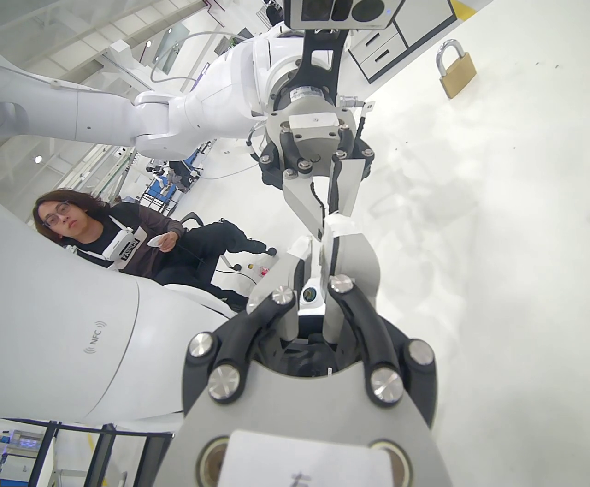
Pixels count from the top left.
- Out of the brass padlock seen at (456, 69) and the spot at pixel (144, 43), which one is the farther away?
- Looks like the spot at pixel (144, 43).
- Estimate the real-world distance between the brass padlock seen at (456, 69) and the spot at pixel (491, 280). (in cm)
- That's roughly 27 cm.
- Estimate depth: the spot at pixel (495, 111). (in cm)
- Estimated at 23 cm.
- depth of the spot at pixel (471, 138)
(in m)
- Around 0.23 m.
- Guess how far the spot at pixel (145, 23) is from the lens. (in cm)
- Estimated at 396 cm.
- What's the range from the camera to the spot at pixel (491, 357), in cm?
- The camera is 15 cm from the spot at pixel (491, 357).
